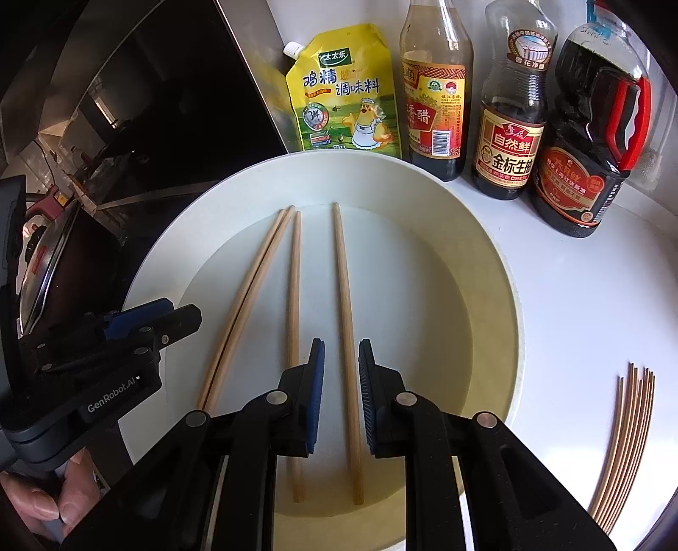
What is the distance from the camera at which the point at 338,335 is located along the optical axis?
180mm

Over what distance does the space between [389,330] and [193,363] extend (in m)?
0.167

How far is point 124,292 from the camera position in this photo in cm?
23.0

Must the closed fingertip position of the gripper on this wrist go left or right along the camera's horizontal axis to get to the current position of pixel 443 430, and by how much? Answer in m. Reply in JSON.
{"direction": "right", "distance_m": 0.028}

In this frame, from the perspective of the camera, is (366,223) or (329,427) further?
(366,223)

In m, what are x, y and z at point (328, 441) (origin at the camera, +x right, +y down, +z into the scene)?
(-0.008, 0.098, 0.149)

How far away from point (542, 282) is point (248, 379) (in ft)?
0.859

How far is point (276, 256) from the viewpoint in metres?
0.223

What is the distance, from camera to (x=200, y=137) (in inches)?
10.51

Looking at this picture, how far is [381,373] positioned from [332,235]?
150mm

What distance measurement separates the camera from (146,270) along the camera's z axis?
0.190m

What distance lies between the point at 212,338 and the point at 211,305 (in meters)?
0.032

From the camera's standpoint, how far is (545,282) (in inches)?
7.18

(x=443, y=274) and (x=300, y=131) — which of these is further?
(x=300, y=131)

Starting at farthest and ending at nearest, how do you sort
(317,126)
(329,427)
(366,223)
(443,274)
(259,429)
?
(317,126), (366,223), (443,274), (329,427), (259,429)

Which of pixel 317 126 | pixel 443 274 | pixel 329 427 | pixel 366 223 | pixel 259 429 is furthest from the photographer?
pixel 317 126

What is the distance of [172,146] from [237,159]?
0.125m

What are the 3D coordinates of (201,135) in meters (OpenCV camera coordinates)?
(-0.182, -0.201, 0.262)

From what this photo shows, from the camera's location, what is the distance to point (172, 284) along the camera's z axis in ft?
0.718

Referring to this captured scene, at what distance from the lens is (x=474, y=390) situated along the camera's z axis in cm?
13.3

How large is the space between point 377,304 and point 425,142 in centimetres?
16.5

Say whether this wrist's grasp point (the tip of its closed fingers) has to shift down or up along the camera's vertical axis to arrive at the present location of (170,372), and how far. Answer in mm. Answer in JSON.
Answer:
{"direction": "down", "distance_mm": 41}

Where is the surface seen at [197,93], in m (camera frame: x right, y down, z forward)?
(-0.162, -0.222, 0.199)

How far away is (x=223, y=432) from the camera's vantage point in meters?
0.066

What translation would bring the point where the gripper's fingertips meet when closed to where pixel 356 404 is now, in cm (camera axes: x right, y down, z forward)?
(0.9, 3.7, 2.6)

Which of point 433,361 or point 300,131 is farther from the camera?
point 300,131

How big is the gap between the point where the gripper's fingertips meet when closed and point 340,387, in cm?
4.5
